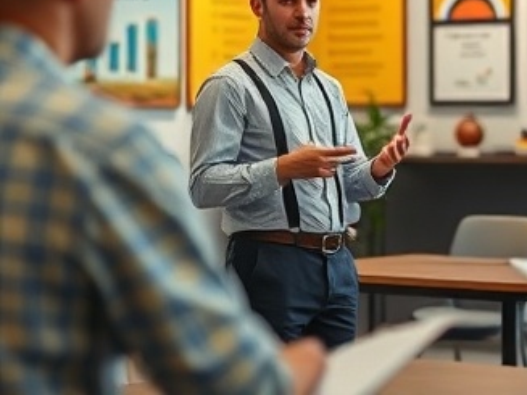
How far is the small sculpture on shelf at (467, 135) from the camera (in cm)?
845.3
